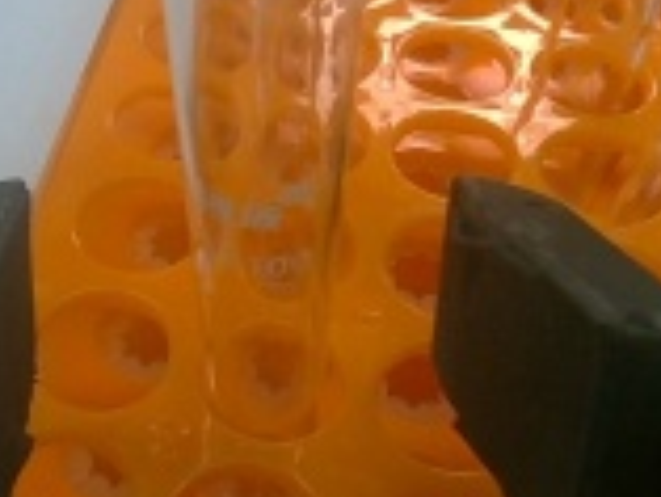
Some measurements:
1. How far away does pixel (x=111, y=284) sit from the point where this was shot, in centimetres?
12.4 centimetres from the camera.
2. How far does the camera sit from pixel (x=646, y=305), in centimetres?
Approximately 7.9 centimetres.
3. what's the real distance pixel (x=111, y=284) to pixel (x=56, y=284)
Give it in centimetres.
Looks like 0.8 centimetres.
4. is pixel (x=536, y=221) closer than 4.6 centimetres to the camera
No
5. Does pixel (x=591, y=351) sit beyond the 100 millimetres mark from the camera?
No
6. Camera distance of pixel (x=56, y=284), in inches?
Approximately 4.9 inches.
